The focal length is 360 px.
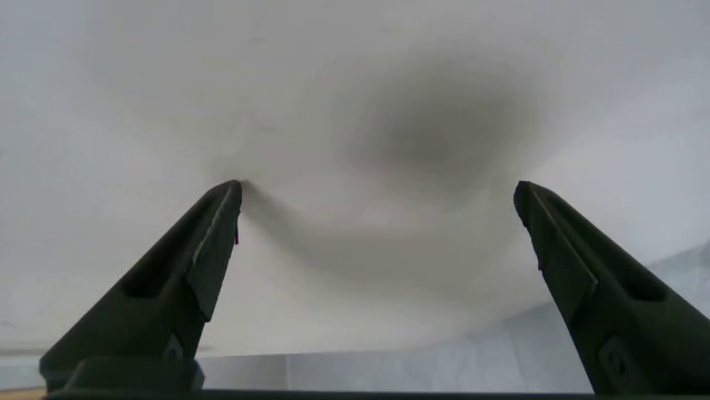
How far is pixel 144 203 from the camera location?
171 mm
